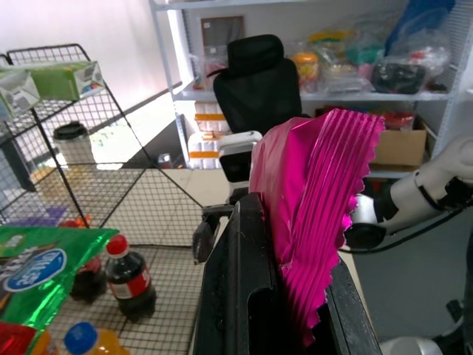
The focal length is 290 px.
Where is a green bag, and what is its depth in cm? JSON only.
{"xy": [41, 259], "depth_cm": 28.0}
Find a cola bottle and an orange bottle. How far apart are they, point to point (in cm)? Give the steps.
Cola bottle: at (128, 279), depth ≈ 40.2 cm
Orange bottle: at (84, 339), depth ≈ 28.5 cm
Difference across the image ≈ 2.1 cm
Depth difference = 40.2 - 28.5 = 11.7 cm
Distance = √(difference across the image² + depth difference²) = √(2.1² + 11.7²) = 11.9 cm
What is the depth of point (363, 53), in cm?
134.1
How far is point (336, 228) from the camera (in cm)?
5.9
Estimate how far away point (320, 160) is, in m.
0.063
